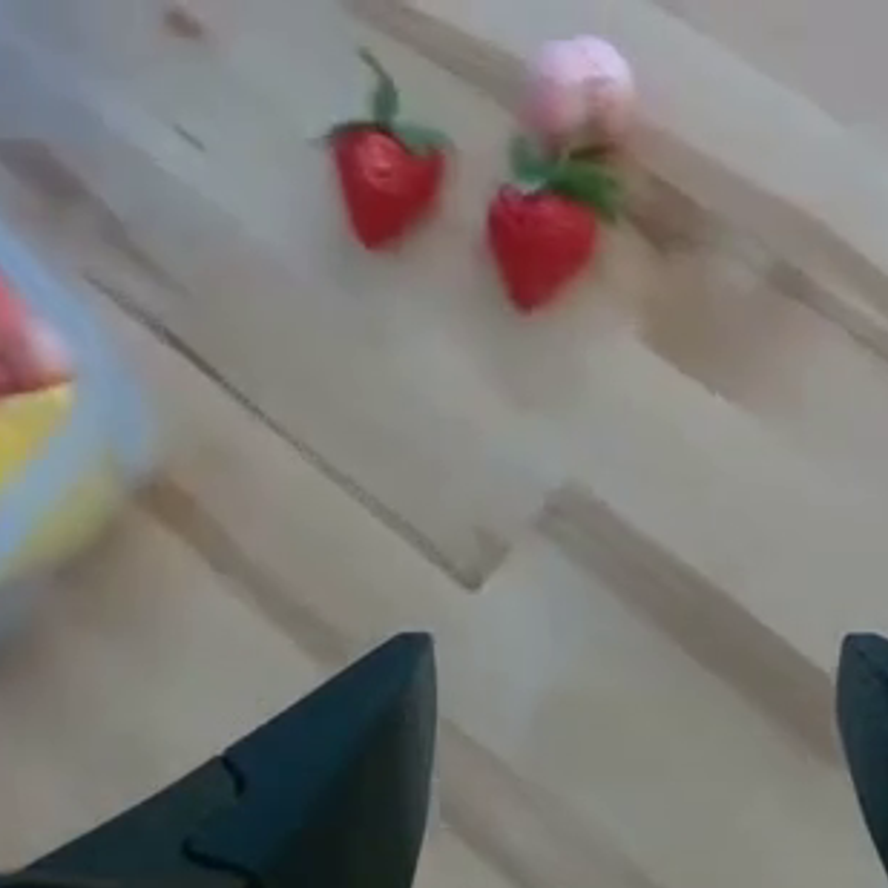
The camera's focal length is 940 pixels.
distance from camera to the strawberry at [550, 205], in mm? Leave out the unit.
255
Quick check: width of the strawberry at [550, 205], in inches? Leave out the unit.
1.2
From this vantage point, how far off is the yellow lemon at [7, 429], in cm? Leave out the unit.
25.8
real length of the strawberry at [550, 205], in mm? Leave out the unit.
45
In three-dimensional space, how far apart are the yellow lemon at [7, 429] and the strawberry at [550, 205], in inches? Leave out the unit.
6.4
